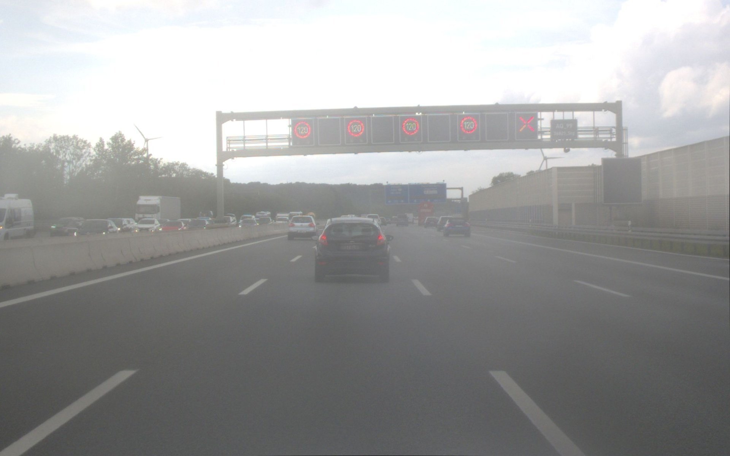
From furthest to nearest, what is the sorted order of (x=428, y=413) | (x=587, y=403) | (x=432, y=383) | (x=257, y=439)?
(x=432, y=383)
(x=587, y=403)
(x=428, y=413)
(x=257, y=439)

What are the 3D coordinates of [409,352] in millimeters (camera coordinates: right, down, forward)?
(516, 1421, 14395)

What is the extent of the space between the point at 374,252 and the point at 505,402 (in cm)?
1644

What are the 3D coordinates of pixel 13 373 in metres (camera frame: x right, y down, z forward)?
(-3.36, 1.44, 12.54)

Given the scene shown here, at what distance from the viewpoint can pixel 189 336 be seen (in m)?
16.2

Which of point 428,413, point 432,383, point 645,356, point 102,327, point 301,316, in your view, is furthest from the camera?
point 301,316

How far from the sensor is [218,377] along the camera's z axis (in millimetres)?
12186

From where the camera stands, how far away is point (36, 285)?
89.2 ft

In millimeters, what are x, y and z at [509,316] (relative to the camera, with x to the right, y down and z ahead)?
(2231, 1404, 19785)

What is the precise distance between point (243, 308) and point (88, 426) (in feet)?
39.1

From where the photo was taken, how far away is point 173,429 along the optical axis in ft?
30.2

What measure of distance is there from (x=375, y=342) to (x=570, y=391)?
4.42 m

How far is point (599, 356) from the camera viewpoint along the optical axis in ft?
46.3

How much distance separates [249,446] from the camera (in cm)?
856

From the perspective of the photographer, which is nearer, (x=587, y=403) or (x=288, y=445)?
(x=288, y=445)

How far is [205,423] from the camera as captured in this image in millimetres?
9415

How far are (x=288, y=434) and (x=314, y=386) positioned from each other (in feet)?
8.31

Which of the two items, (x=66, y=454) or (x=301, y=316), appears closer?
(x=66, y=454)

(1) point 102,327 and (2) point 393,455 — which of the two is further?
(1) point 102,327

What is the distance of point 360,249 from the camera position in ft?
89.4

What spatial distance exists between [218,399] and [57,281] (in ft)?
63.2

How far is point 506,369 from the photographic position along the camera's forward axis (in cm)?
1288

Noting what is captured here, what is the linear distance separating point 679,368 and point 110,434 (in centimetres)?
635
